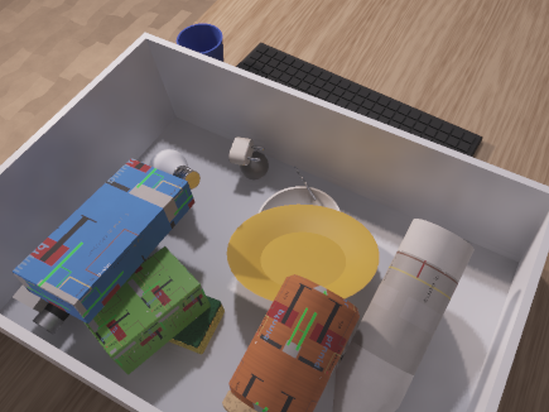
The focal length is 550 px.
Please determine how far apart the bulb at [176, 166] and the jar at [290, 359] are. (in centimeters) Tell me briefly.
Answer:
32.5 cm or so.
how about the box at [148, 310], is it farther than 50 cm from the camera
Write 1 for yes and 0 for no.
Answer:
1
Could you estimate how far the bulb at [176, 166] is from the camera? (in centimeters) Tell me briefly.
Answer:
Its depth is about 74.2 cm.
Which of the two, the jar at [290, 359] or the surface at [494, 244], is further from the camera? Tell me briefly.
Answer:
The surface at [494, 244] is further.
